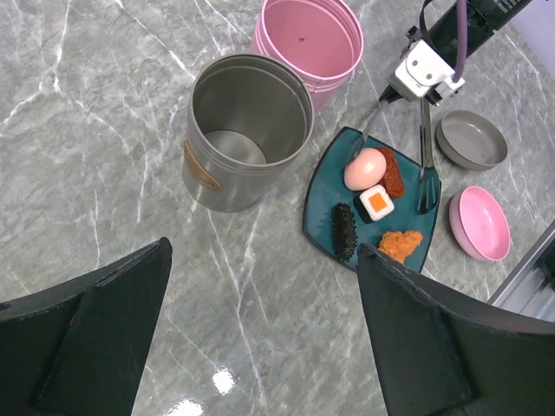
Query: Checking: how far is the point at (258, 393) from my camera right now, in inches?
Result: The point at (258, 393) sits about 14.7 in away.
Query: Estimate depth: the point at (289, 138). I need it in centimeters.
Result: Around 34.1 cm.
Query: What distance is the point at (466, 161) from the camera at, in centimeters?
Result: Its depth is about 49.9 cm.
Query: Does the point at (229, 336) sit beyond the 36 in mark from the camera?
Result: no
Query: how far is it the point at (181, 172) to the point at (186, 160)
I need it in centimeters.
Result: Just about 8.5 cm.
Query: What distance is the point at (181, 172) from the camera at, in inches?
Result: Around 15.9 in.
